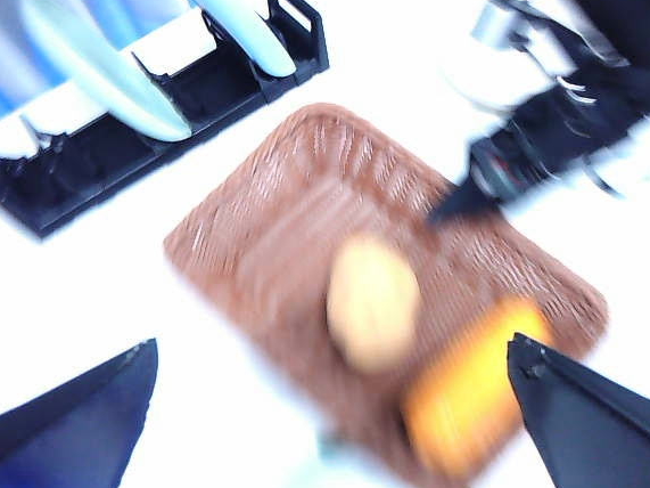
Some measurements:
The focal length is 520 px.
please estimate depth for the basket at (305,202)
In centimeters, please. Answer: 53.8
To center the gripper on the basket, go left or right? Answer: left
Relative to my fingertips, how far to the side is the potato, in centimeters? Answer: right: 3.0
How far forward along the gripper's axis does the potato sit relative to the gripper's fingertips, in centimeters? Answer: 25.6
